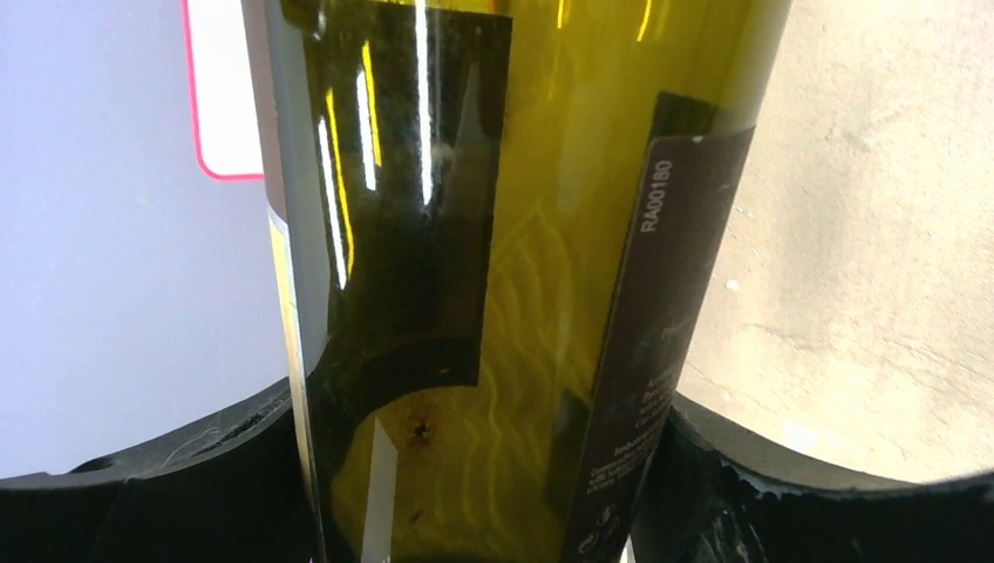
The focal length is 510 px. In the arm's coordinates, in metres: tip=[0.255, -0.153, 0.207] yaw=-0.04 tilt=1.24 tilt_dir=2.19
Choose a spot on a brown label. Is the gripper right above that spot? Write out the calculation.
Brown label: at (692, 173)
Going straight down, the gripper lands at: (823, 341)
Offset right in the image ≈ 0.092 m (measured in the arm's xy plane; from this camera angle, the point appears left of the landing spot)
Offset up in the image ≈ 0.039 m
Image right, in the arm's axes = (cos(yaw), sin(yaw)) = (cos(-0.04), sin(-0.04)) = (0.999, -0.040)
Image up, in the arm's axes = (-sin(yaw), cos(yaw)) = (0.040, 0.999)
Move = offset right × image right + offset up × image up = 0.092 × (0.999, -0.040) + 0.039 × (0.040, 0.999) = (0.093, 0.035) m
Target = tip + move = (0.255, -0.153) + (0.093, 0.035) = (0.348, -0.118) m
Length of the move = √(0.093² + 0.035²) = 0.099 m
Lined up (within 0.02 m)? 0.099 ≥ 0.02, so no
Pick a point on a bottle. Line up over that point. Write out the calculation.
Bottle: at (505, 137)
Going straight down, the gripper lands at: (823, 341)
Offset right in the image ≈ 0.083 m (measured in the arm's xy plane; from this camera angle, the point appears left of the landing spot)
Offset up in the image ≈ 0.041 m
Image right, in the arm's axes = (cos(yaw), sin(yaw)) = (cos(-0.04), sin(-0.04)) = (0.999, -0.040)
Image up, in the arm's axes = (-sin(yaw), cos(yaw)) = (0.040, 0.999)
Move = offset right × image right + offset up × image up = 0.083 × (0.999, -0.040) + 0.041 × (0.040, 0.999) = (0.085, 0.038) m
Target = tip + move = (0.255, -0.153) + (0.085, 0.038) = (0.340, -0.115) m
Length of the move = √(0.085² + 0.038²) = 0.093 m
Lined up before moving (within 0.02 m)? 0.093 ≥ 0.02, so no
